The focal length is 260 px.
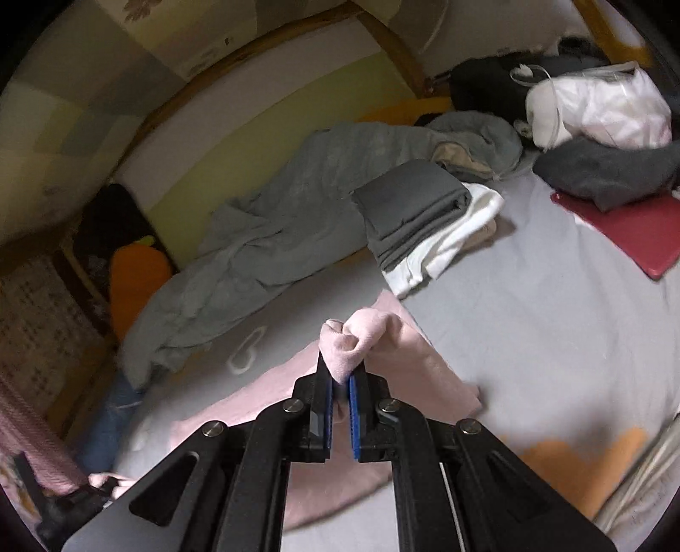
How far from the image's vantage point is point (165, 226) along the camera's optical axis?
3.326 feet

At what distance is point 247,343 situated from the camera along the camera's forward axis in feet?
1.807

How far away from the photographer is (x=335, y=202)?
66.8 centimetres

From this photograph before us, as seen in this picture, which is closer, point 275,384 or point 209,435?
point 209,435

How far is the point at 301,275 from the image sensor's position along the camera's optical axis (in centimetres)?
62.5

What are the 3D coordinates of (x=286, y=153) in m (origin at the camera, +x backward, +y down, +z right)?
(-1.017, -0.579, -0.226)

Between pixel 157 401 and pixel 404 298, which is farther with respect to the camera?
pixel 157 401

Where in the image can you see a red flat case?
(628, 224)

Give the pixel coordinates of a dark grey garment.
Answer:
(607, 169)

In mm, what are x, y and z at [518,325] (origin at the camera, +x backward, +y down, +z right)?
(-210, 38, 176)

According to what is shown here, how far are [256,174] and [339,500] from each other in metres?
1.142

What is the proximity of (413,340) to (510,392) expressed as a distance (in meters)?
0.133

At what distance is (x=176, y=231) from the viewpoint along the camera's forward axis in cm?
103.3

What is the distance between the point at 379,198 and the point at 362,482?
14.41 inches

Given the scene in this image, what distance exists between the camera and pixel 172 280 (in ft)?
2.880

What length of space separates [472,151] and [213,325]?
2.687 ft

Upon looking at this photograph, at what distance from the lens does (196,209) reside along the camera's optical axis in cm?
102.2

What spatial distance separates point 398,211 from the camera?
347 millimetres

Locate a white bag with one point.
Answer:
(599, 111)
